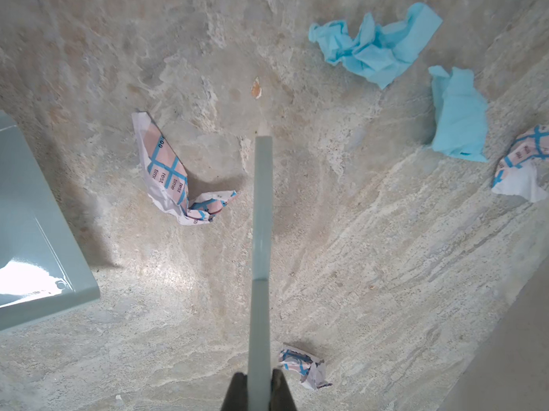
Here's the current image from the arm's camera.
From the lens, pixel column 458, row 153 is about 231 mm away.
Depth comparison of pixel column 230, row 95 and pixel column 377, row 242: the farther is pixel column 377, row 242.
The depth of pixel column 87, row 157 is 190 mm.
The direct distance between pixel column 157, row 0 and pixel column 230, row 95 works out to 68 mm.
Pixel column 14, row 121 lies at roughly 174 mm from the camera.
